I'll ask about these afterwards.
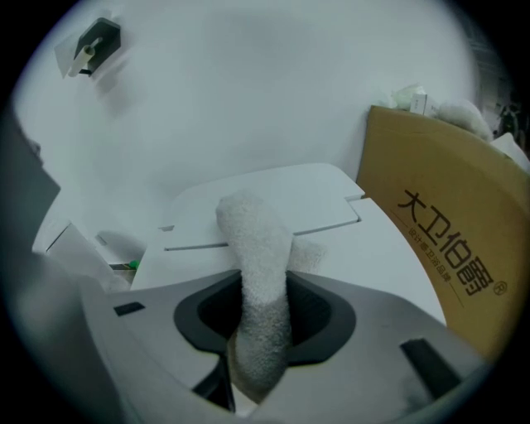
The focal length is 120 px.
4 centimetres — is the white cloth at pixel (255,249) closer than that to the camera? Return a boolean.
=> false
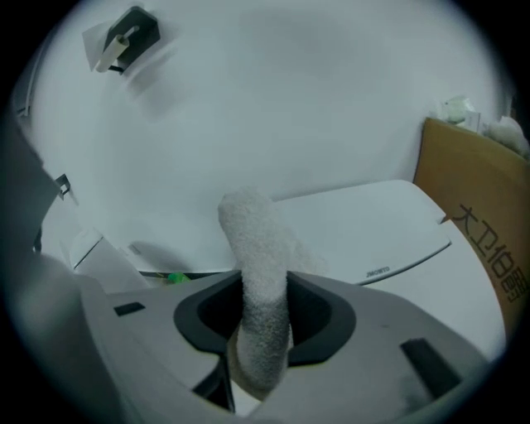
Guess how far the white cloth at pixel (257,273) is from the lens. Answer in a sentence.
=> Looking through the camera, the white cloth at pixel (257,273) is about 8.7 centimetres away.
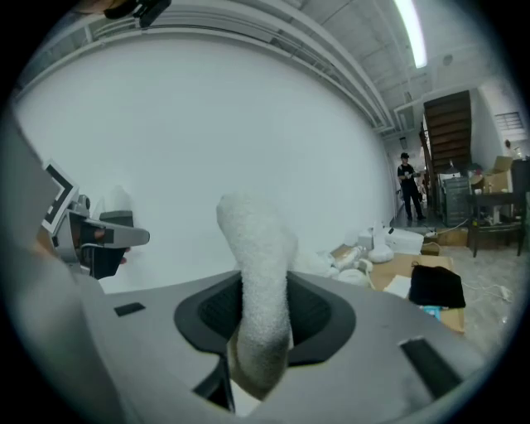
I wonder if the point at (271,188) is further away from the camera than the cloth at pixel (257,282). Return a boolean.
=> true
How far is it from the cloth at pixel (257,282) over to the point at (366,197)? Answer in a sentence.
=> The distance from the cloth at pixel (257,282) to the point at (366,197) is 179.1 centimetres.
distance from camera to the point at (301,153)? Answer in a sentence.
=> The estimated depth of the point at (301,153) from the camera is 82.1 centimetres.
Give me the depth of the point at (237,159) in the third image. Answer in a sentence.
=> From the lens, the point at (237,159) in the third image is about 60.6 centimetres away.
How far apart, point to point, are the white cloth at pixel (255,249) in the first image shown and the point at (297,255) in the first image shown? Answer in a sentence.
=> The white cloth at pixel (255,249) in the first image shown and the point at (297,255) in the first image shown are 3.8 centimetres apart.
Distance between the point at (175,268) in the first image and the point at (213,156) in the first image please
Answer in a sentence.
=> The point at (213,156) in the first image lies at a distance from the point at (175,268) in the first image of about 32.8 centimetres.
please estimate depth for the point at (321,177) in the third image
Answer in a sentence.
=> The point at (321,177) in the third image has a depth from the camera of 89.8 centimetres.
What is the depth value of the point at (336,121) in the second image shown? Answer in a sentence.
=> The point at (336,121) in the second image shown lies at roughly 25.5 centimetres from the camera.
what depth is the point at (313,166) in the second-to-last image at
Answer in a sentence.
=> Looking through the camera, the point at (313,166) in the second-to-last image is about 32.7 centimetres away.
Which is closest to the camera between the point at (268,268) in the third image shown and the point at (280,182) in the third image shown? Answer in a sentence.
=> Of the point at (268,268) in the third image shown and the point at (280,182) in the third image shown, the shallower in depth is the point at (268,268) in the third image shown.
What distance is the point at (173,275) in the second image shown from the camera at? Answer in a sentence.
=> Along the camera's viewing axis, the point at (173,275) in the second image shown is 50.2 centimetres out.
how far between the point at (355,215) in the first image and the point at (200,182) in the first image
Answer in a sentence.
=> As the crow flies, the point at (355,215) in the first image to the point at (200,182) in the first image is 43.7 centimetres.
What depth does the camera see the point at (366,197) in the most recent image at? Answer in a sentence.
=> The z-distance from the camera to the point at (366,197) in the most recent image is 131.4 centimetres.
